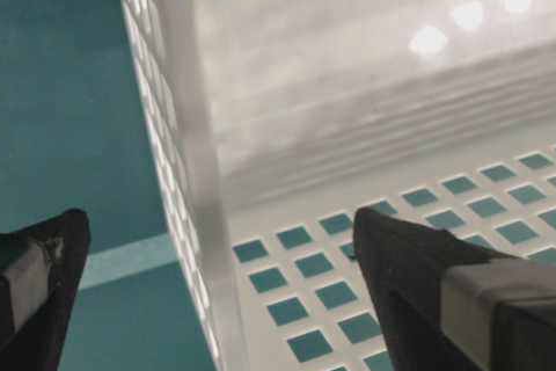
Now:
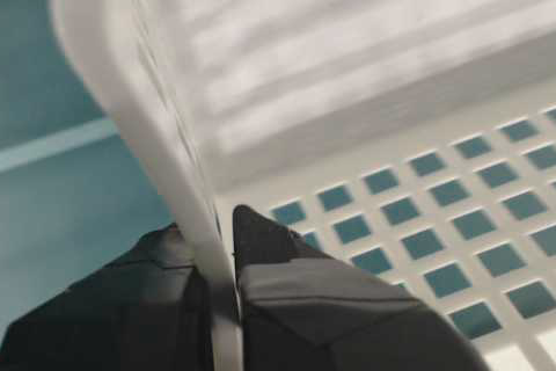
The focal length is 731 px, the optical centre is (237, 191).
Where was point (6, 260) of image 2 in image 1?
out of view
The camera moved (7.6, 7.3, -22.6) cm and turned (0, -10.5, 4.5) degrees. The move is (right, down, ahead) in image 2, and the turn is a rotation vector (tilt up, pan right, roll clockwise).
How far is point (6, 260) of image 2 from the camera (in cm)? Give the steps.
Same point in image 1: out of view, so can't triangulate
Depth: about 50.7 cm
